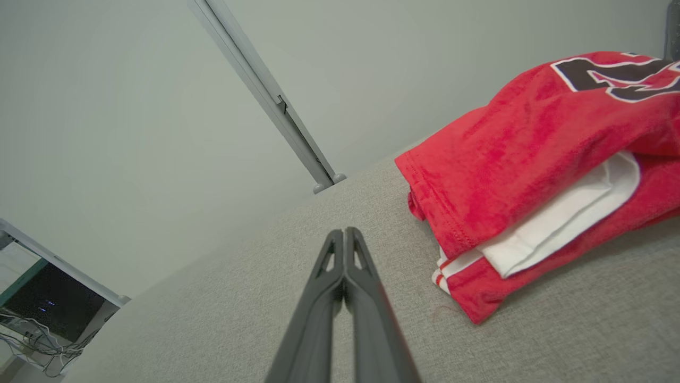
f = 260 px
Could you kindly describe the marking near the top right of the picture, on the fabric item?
It is a bold black design outlined in white.
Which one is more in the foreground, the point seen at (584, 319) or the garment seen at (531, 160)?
The point seen at (584, 319)
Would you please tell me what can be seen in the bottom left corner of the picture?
A tangle of cables
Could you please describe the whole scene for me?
The view is tilted, looking past a pair of closed dark gripper fingers over a grey fabric-like surface. A folded red item with some white showing lies on the right, and a pale wall or panel with a metal strip stands behind. At the lower left, there is a dark area with a tangle of cables.
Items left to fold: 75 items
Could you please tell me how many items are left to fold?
75 items
